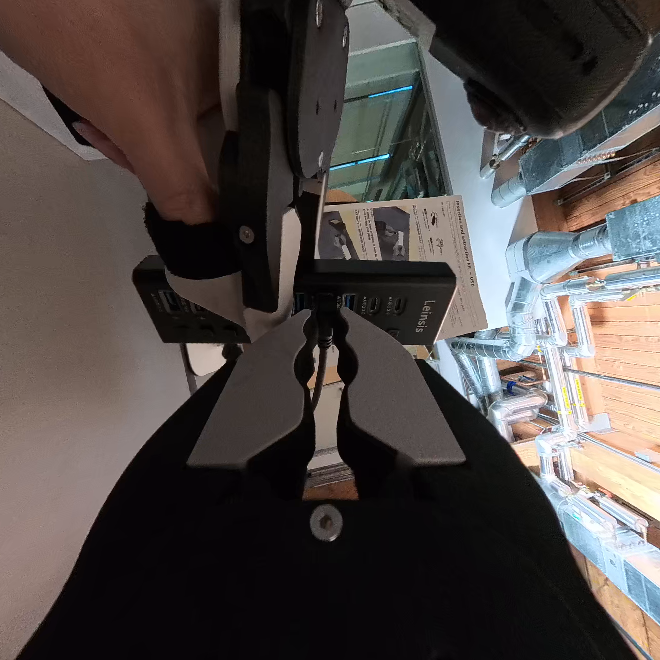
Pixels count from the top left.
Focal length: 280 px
[request] Is the camera closer to pixel [535, 216] than to pixel [342, 463]?
[reply] Yes
[request] From where this photo was taken, how far away is pixel [384, 59], in m? Leave out the unit.
[reply] 2.8
[request] Can you tell how far pixel [489, 188] is from the camera, in m? Leave out the unit.
[reply] 2.7
